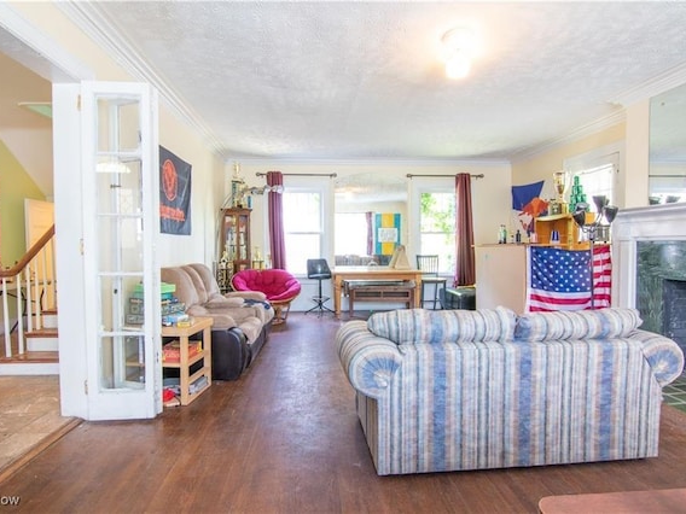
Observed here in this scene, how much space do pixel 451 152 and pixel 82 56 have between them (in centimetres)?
506

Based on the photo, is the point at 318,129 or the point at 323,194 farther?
the point at 323,194

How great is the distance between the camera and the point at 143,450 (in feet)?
7.16

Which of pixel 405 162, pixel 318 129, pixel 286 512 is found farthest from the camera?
pixel 405 162

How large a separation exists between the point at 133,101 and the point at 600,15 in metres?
3.01

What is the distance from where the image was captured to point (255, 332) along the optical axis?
148 inches

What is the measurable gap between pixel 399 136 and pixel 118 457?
182 inches

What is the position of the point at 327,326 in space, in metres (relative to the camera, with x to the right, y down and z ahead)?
(-0.21, 0.96, 5.53)

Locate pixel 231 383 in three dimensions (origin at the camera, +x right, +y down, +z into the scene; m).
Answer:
(-0.93, 1.04, 3.29)

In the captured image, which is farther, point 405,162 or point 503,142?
point 405,162

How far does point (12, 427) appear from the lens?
2.41m

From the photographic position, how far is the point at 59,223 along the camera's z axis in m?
2.44

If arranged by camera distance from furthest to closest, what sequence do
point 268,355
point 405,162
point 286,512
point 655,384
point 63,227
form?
point 405,162, point 268,355, point 63,227, point 655,384, point 286,512

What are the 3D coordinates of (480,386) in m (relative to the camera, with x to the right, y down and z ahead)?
(0.67, 0.63, 1.94)

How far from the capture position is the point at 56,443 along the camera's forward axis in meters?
2.25

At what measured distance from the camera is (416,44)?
2829 mm

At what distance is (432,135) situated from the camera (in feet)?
17.4

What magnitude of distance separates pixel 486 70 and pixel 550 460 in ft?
9.37

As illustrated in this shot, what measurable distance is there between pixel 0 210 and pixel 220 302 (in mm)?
2931

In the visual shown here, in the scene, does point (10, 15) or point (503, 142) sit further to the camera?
point (503, 142)

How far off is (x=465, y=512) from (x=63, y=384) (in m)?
2.47

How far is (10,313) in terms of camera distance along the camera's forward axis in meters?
4.78

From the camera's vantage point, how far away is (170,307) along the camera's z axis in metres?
2.96
